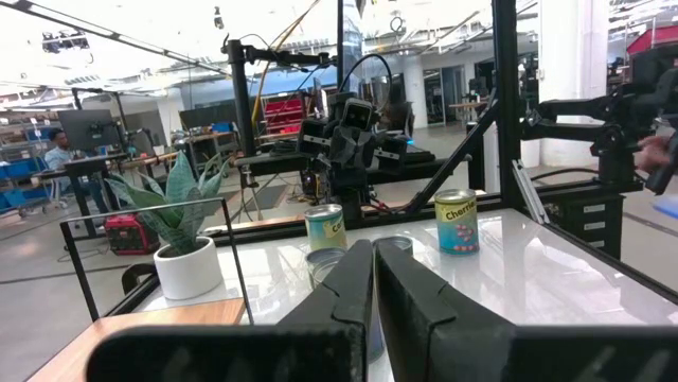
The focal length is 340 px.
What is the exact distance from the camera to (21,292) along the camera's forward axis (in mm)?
2951

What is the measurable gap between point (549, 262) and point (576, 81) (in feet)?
11.89

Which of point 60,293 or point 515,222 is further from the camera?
point 60,293

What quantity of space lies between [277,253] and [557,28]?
12.760 ft

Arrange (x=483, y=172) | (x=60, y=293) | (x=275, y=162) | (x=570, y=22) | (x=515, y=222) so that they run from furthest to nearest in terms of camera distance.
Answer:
(x=570, y=22) → (x=60, y=293) → (x=275, y=162) → (x=483, y=172) → (x=515, y=222)

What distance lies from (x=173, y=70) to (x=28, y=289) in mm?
3102

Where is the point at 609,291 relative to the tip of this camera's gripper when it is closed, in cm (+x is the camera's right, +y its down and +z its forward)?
(32.0, 10.0, 30.8)

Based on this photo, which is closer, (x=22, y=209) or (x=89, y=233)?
(x=89, y=233)

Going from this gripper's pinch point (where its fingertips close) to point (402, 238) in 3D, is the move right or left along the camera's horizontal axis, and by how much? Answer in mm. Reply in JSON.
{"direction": "right", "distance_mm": 83}

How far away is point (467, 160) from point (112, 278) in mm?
3259

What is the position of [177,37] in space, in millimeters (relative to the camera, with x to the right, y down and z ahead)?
(-2132, -2027, 4409)

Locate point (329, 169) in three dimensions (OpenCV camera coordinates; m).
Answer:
(-0.025, -0.053, 0.727)

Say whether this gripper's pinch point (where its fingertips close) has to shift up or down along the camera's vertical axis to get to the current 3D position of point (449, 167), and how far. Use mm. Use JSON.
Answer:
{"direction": "up", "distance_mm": 78}

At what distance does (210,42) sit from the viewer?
14.715 feet

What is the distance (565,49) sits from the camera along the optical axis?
3.32 meters

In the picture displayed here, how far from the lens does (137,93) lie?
190.20 inches

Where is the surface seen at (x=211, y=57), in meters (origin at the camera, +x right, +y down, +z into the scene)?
(-1.748, -1.823, 4.565)

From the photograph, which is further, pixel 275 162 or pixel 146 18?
pixel 146 18

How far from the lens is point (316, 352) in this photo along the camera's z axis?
0.116ft

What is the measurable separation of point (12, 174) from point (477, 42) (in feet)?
22.14

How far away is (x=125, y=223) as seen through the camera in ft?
11.35

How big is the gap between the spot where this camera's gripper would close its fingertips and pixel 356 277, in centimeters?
3.4

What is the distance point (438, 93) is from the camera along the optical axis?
4722mm

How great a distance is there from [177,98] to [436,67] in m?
3.71

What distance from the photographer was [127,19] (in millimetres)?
4186

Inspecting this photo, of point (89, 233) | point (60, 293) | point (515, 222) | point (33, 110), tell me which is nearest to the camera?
point (515, 222)

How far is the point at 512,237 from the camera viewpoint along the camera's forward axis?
61.3 centimetres
